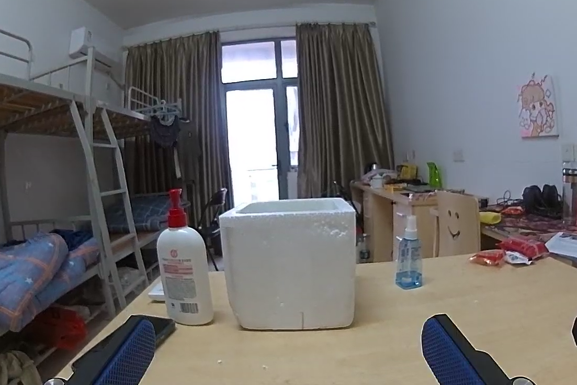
Fingers open to 27 centimetres. Is the white foam box seen at (293,264) narrow enough for them?
A. Yes
B. No
A. Yes
Moving the pump bottle seen at (183,270) toward the blue spray bottle seen at (408,256): is that a move to the left or to the right in this view?
A. right
B. left
A. right
For the white foam box seen at (293,264), the stationary target, which direction must the pump bottle seen at (183,270) be moved horizontally in the image?
A. right
B. left
A. right
